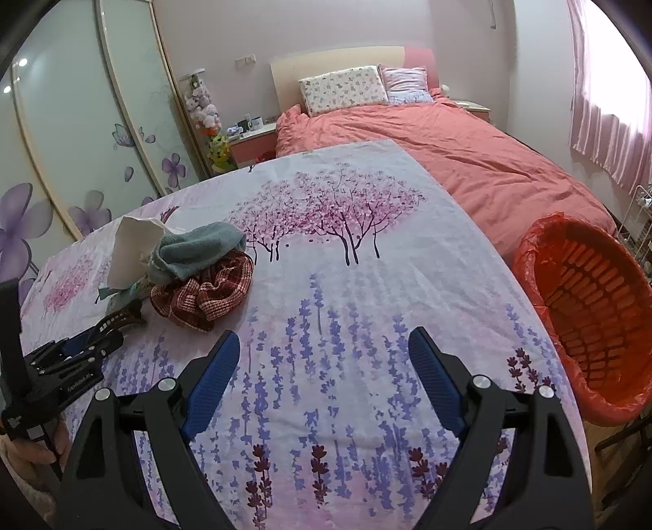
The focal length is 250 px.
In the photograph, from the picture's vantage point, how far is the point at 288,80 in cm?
163.8

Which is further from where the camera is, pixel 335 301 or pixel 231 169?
pixel 231 169

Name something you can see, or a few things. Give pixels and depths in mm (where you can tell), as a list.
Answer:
- red trash basket (591, 310)
- nightstand (249, 139): 1724 mm
- wire rack (640, 220)
- coral cover (448, 139): 1072 mm

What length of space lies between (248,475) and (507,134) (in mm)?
3471

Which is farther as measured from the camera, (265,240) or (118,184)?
(118,184)

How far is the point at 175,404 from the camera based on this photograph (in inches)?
2.42

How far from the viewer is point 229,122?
1.872m

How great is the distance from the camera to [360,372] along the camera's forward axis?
152mm

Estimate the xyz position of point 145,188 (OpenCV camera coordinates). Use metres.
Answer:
(-1.166, -0.502, 1.250)

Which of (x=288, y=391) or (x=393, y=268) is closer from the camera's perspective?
(x=288, y=391)

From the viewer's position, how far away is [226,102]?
173.8cm

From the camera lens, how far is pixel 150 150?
1.259m

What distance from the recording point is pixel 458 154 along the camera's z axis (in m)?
0.923

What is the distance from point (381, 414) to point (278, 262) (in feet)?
0.536

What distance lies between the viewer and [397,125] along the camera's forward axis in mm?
1306

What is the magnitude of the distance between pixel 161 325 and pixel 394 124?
157.0 centimetres

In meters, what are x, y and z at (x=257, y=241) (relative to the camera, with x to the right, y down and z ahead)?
(-0.076, -0.027, 0.269)

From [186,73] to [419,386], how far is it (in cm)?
252.5
